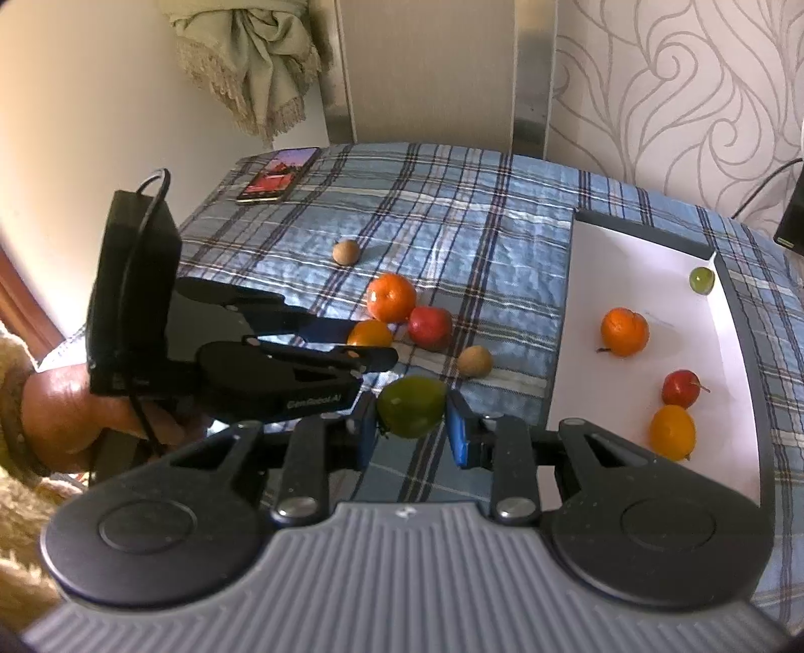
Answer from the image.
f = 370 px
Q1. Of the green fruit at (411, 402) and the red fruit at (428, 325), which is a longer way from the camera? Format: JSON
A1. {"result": "red fruit"}

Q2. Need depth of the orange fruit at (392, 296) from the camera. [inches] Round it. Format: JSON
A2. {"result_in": 11}

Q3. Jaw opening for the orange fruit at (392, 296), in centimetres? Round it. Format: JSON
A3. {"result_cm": 4}

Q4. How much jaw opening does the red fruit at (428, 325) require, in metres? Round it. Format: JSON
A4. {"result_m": 0.03}

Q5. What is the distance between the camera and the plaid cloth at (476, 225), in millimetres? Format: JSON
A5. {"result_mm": 388}

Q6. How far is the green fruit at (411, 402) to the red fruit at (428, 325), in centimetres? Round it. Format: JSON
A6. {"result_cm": 13}

